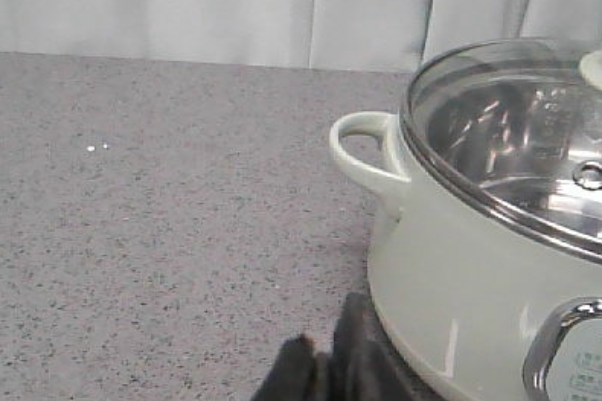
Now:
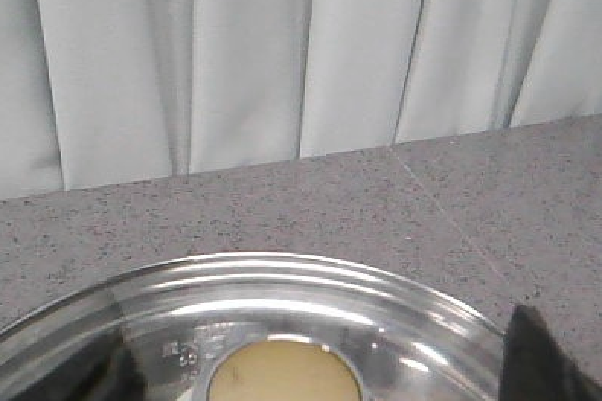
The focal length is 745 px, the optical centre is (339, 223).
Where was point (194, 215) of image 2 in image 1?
hidden
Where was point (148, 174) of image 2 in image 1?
hidden
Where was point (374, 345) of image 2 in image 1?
out of view
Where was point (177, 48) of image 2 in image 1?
out of view
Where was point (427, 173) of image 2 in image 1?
out of view
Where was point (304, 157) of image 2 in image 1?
hidden
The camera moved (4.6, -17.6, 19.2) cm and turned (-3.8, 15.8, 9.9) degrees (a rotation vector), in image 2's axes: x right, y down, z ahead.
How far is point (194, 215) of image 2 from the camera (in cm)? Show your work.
In image 1: hidden, so can't triangulate
Depth by eye ~ 55.5 cm
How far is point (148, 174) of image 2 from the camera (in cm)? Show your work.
In image 1: hidden, so can't triangulate
Depth by eye ~ 58.3 cm
